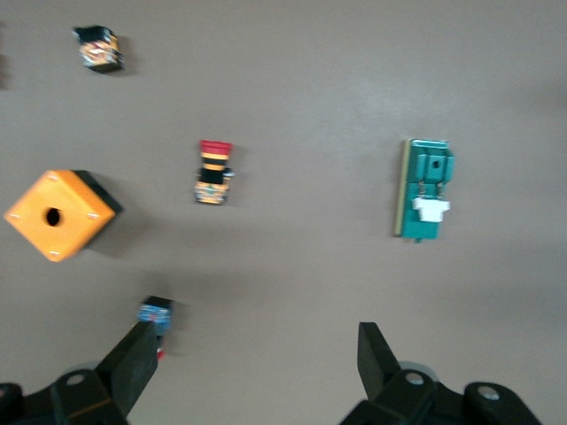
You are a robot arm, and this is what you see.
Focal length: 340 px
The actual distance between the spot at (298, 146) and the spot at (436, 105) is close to 17.6 centimetres.
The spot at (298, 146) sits 42.5 centimetres from the camera.
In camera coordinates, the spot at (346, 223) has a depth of 44.1 centimetres.
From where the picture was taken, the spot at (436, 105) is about 41.8 centimetres away.
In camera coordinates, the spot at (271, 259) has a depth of 44.7 centimetres.
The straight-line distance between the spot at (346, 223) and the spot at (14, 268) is 43.9 centimetres.
